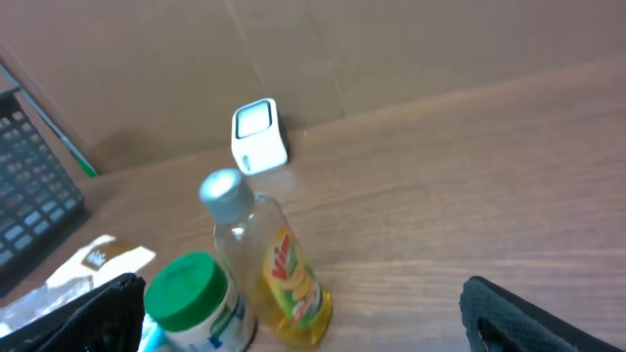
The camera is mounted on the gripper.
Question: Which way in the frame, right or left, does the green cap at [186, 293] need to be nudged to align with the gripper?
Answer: right

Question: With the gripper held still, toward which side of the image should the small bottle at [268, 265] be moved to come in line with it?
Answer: right

